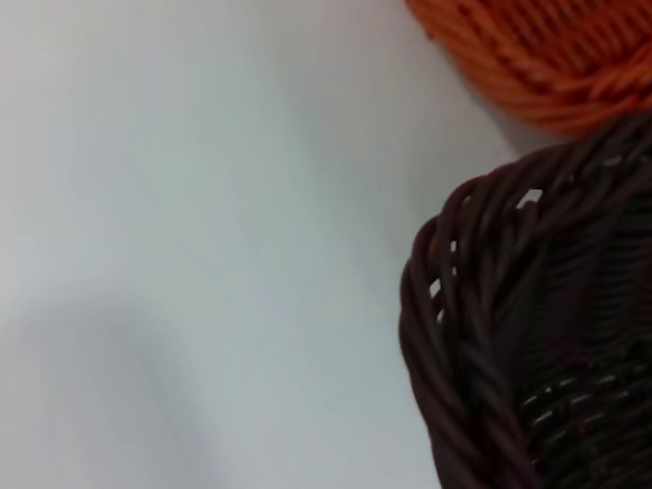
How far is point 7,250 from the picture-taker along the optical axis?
302 mm

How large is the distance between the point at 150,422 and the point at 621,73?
182 millimetres

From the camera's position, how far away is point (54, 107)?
312 millimetres

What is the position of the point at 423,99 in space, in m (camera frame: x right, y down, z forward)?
(0.035, -0.053, 0.310)

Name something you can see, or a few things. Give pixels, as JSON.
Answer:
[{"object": "brown basket", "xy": [598, 355]}]

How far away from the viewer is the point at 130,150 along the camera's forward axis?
0.309m

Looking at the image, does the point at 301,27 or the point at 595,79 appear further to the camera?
the point at 301,27

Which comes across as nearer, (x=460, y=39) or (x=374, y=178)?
(x=460, y=39)

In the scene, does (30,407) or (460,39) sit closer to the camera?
(460,39)

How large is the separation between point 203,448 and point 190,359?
2.9 centimetres

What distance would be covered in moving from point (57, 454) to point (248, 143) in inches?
4.85

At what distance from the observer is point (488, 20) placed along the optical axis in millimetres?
225

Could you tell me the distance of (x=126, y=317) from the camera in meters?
0.297

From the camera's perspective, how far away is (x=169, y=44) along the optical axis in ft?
1.037

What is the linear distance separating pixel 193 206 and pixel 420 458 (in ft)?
0.379

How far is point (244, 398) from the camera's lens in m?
0.291

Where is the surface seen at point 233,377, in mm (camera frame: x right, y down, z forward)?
(-31, 45, 292)

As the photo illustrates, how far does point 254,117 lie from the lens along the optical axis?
1.018 feet
